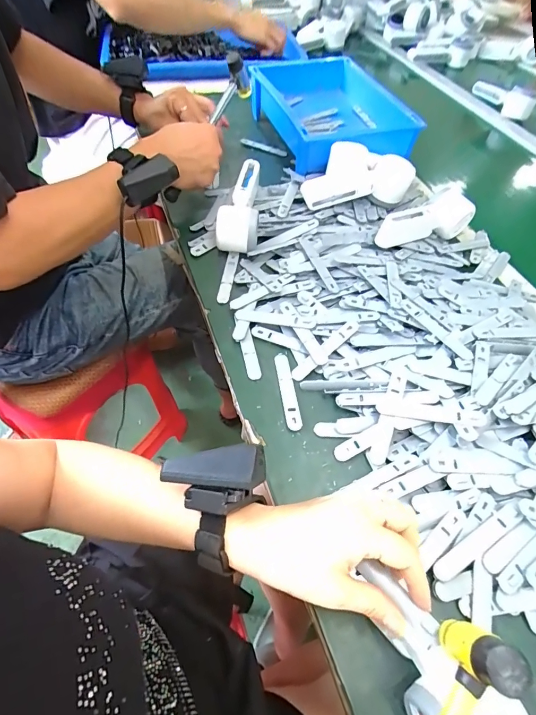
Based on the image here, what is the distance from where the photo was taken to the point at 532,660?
290mm

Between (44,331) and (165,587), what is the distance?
0.41 meters

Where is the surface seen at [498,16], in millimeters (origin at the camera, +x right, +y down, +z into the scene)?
(881, -1300, 1456)

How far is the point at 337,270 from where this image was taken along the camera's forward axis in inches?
19.65

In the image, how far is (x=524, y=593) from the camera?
0.30 metres

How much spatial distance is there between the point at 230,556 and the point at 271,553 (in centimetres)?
2.8

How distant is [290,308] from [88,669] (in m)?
0.36

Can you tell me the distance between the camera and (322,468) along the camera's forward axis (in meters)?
0.36

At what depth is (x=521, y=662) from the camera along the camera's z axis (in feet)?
0.64

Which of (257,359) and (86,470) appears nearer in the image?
(86,470)

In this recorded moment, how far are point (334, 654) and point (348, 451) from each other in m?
0.16

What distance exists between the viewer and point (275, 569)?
24.5 centimetres

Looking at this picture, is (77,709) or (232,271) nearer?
(77,709)

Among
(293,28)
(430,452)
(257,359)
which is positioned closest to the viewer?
(430,452)

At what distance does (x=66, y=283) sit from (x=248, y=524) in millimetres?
531

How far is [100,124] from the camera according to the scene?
1074 millimetres

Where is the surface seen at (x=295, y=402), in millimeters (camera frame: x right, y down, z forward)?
(29, 47, 397)

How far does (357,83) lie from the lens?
2.585 ft

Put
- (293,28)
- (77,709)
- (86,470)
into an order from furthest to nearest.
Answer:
(293,28), (86,470), (77,709)

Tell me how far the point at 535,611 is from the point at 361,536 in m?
0.17

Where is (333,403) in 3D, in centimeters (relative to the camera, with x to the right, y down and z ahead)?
(6.9, 4.9, 40.4)

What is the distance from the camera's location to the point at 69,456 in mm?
325

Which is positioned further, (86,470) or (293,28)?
(293,28)
